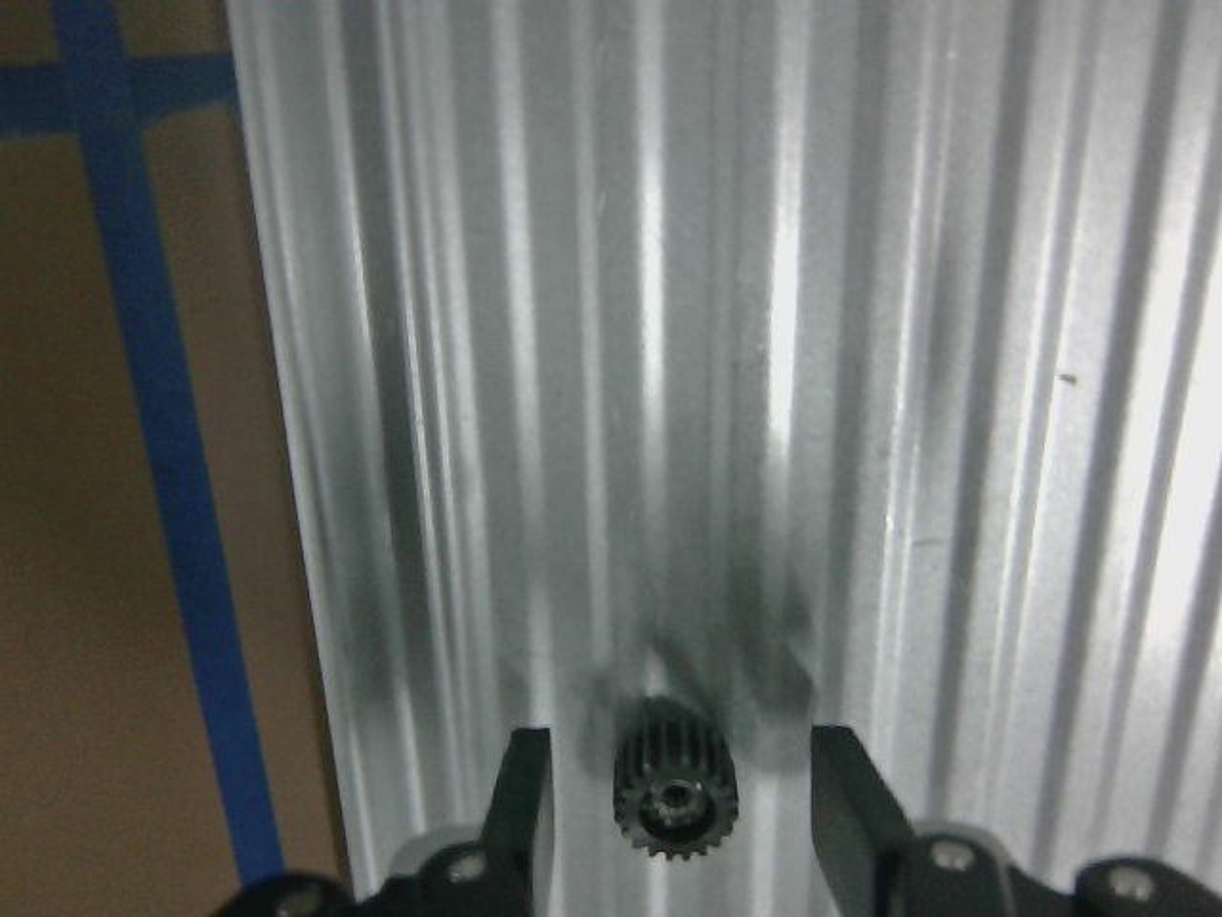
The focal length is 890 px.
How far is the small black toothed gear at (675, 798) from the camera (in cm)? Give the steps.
Real span ≈ 2.5 cm
Opposite edges: (675, 703), (675, 854)
Apparent span = 854 − 703 = 151 px
Distance = focal length × real span / apparent span = 890 × 2.5 / 151 = 14.7 cm
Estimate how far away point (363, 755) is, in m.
0.16
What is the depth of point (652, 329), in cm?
13.7
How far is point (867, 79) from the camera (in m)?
0.12
